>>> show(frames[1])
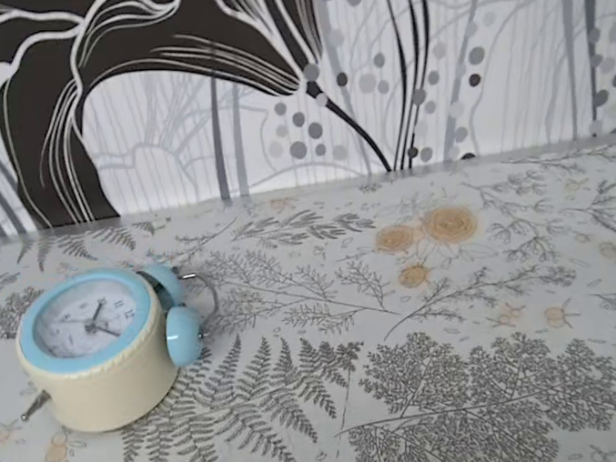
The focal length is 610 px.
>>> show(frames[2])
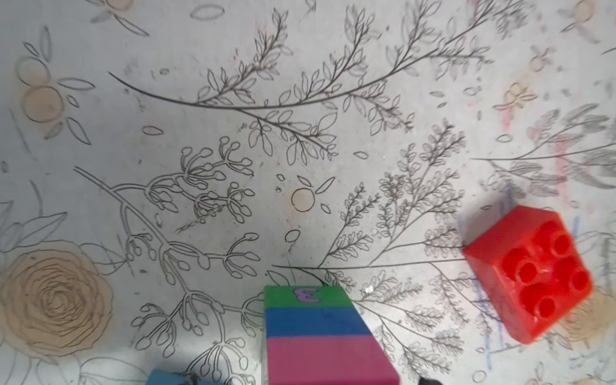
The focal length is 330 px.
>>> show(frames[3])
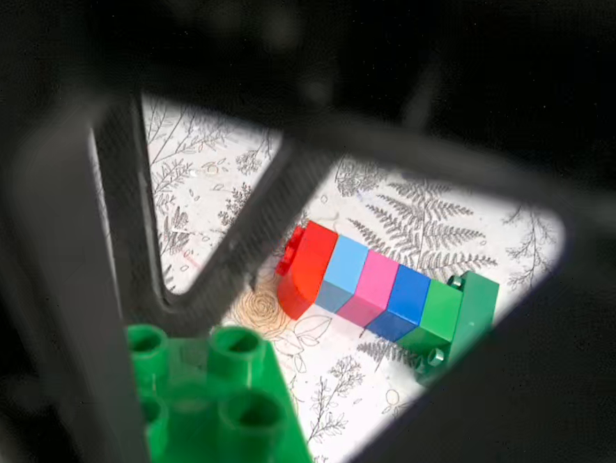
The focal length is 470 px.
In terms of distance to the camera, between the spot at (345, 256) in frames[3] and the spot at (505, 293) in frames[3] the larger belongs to the spot at (505, 293) in frames[3].
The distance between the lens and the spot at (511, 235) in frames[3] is 0.385 meters.
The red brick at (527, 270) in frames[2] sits 0.124 meters from the camera.
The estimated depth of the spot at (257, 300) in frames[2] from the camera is 0.130 meters.
